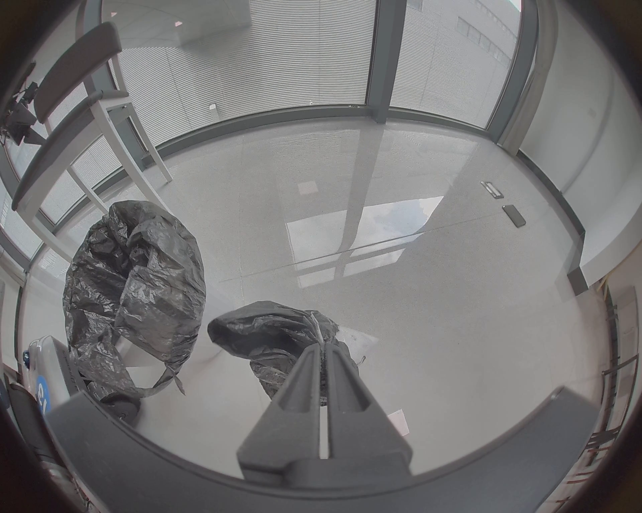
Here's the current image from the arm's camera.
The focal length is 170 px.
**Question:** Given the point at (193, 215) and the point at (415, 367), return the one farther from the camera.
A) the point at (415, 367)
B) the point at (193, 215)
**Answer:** B

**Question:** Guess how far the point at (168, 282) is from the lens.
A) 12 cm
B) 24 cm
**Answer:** A

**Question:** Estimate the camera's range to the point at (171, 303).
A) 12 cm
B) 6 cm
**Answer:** A

